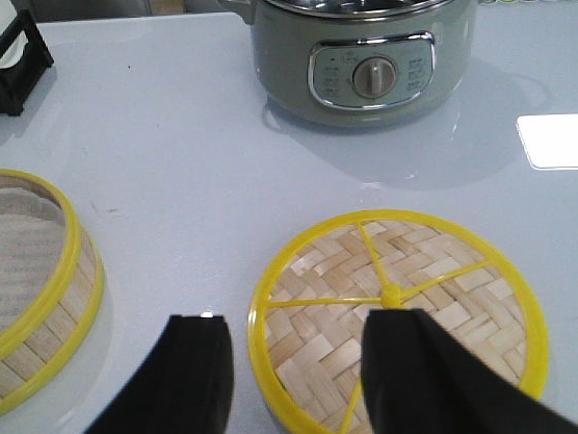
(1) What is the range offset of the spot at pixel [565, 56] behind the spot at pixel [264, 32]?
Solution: About 0.116 metres further away.
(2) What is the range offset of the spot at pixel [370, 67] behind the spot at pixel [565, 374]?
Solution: About 0.097 metres further away.
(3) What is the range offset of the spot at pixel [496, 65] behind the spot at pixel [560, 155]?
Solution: About 0.107 metres further away.
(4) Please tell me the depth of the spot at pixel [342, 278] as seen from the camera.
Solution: Approximately 0.400 metres.
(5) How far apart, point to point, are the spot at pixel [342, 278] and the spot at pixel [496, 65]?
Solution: Roughly 0.382 metres in a straight line.
